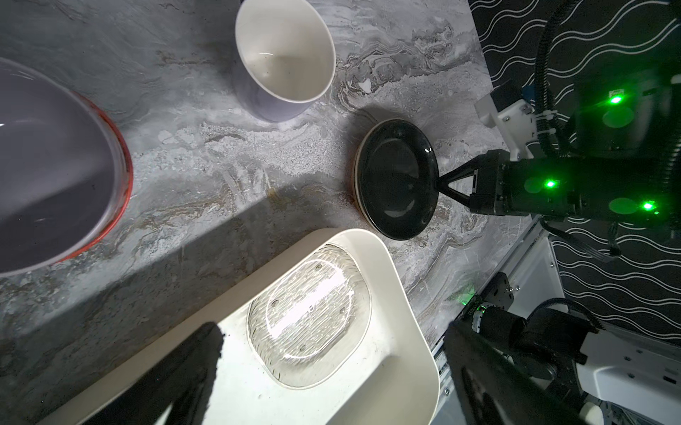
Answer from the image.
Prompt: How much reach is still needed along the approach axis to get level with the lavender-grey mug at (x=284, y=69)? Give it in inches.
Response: 9.9 in

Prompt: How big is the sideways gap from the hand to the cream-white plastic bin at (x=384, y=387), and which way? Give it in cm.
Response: Right 7.1 cm

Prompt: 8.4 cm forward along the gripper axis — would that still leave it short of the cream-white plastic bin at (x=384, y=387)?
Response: Yep

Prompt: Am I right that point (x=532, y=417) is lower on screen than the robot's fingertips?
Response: Yep

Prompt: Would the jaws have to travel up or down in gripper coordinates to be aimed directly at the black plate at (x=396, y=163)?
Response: Down

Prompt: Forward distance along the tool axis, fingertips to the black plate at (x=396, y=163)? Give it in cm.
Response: 27.5 cm

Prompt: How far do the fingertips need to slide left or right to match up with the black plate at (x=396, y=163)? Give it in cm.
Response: Right 9.5 cm

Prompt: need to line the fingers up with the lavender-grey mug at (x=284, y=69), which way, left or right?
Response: Left

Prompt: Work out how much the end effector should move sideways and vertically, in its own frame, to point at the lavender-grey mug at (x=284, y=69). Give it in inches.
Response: Left 2.1 in / up 3.5 in

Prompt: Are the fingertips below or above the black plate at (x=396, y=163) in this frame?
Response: Below

